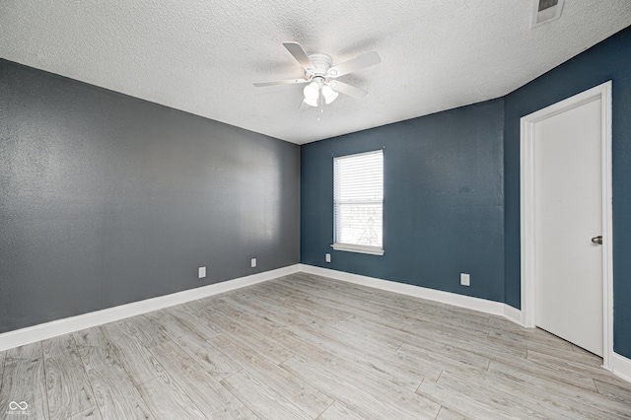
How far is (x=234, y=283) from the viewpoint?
12.5ft

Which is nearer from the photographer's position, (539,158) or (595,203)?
(595,203)

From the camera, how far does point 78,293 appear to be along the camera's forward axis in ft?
8.23

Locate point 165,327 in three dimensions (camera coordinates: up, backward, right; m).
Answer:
(-1.21, -2.54, -1.55)

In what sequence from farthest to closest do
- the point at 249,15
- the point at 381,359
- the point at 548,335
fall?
1. the point at 548,335
2. the point at 381,359
3. the point at 249,15

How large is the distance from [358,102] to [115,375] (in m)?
3.43

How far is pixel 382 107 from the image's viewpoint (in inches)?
125

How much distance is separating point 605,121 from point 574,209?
0.76 metres

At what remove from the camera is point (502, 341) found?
2.28m

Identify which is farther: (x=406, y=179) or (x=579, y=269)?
(x=406, y=179)

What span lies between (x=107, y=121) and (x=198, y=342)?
254cm

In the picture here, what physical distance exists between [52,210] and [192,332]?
5.89 ft

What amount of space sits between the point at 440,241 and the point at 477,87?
1848mm

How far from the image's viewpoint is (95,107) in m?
2.63

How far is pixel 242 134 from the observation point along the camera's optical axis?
3984mm

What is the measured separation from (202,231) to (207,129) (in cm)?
146

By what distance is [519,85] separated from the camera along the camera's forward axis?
261cm

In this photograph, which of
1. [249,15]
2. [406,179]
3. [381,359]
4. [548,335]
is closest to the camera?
[249,15]

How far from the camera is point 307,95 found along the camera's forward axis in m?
2.16

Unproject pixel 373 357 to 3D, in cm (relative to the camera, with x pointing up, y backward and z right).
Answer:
(-122, -205, 48)

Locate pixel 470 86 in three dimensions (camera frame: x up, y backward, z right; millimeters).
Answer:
(1314, -2625, 1649)

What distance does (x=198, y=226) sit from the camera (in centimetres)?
346

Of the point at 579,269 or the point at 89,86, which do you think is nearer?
the point at 579,269
